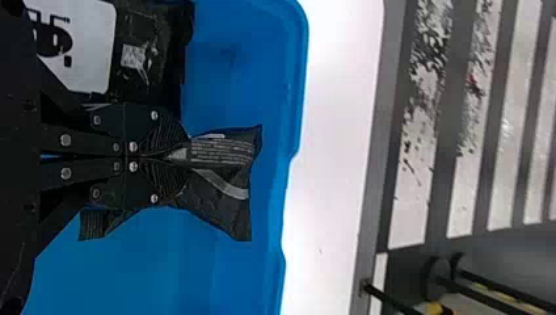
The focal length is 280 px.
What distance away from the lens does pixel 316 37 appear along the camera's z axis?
33.2 centimetres

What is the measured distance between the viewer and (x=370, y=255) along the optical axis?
163.4 centimetres

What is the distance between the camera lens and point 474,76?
2139 millimetres

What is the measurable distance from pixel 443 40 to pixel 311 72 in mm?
1983

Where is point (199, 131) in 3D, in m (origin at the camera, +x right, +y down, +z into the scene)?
(-0.072, -0.023, 0.263)

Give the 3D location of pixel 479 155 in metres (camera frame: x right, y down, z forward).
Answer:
(1.649, -0.008, 2.308)

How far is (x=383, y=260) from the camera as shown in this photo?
170.6 cm

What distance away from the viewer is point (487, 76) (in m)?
2.270

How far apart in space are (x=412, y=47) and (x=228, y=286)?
182.6 centimetres

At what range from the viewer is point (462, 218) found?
7.347 ft

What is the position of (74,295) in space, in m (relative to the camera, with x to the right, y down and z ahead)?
(-0.156, 0.107, 0.215)

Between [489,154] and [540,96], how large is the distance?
1.320m

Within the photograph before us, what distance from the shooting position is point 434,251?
2.042 meters

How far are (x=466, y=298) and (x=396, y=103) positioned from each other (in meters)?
1.651

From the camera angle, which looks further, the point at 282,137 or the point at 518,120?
the point at 518,120

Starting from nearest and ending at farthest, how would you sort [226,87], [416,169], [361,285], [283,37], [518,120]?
1. [283,37]
2. [226,87]
3. [361,285]
4. [416,169]
5. [518,120]

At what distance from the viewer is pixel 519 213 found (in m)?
2.974

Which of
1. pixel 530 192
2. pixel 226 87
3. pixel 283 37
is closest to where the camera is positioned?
pixel 283 37

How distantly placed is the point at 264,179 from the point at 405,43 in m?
1.733

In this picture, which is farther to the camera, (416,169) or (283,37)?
(416,169)

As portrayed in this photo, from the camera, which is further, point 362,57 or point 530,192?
point 530,192

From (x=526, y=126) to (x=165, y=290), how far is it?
146.15 inches

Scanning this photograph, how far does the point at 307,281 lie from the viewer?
13.79 inches
